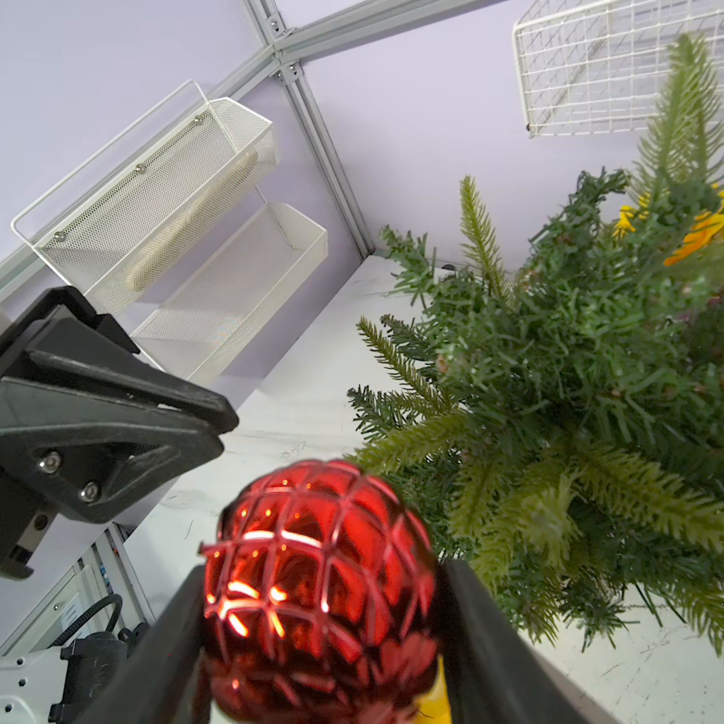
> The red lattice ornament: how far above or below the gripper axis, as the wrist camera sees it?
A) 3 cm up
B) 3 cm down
A)
